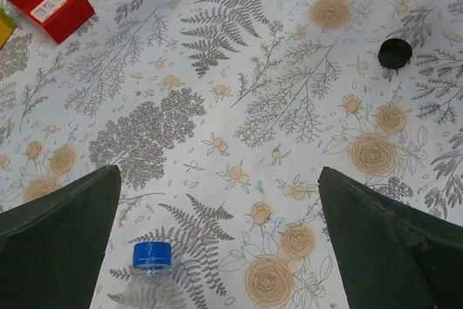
Operator: Scanning the picture right to left like Arabic text, which would you reach first, the blue cap at (147, 252) or the black cap at (396, 51)? Return JSON.
Robot: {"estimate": "the black cap"}
Operator: For a narrow frame that holds only half the photo, right or left, which half should go in so the blue cap at (147, 252) is included? Return JSON.
Robot: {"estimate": "left"}
